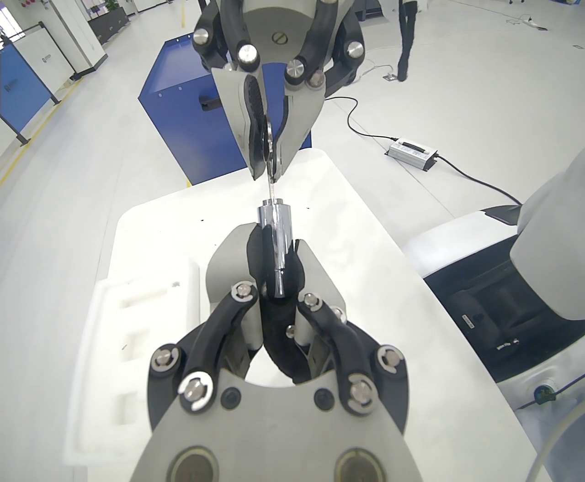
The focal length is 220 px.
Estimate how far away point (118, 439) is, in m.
0.28
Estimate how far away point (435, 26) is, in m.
2.64
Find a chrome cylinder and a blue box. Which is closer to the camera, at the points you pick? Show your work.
Chrome cylinder: pixel (273, 213), depth ≈ 12.0 cm
Blue box: pixel (198, 136), depth ≈ 58.4 cm
Compare the depths: 12.0 < 58.4
Closer to the camera: chrome cylinder
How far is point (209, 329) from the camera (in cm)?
7.7
